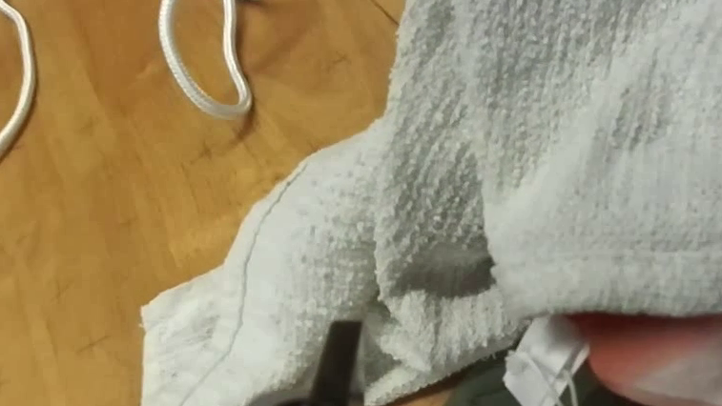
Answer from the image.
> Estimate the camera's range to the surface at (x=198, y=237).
33.7 cm from the camera.
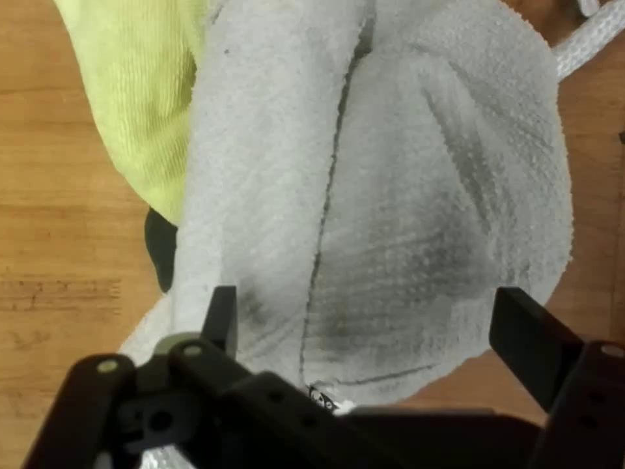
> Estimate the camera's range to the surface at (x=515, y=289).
15.5 cm from the camera.
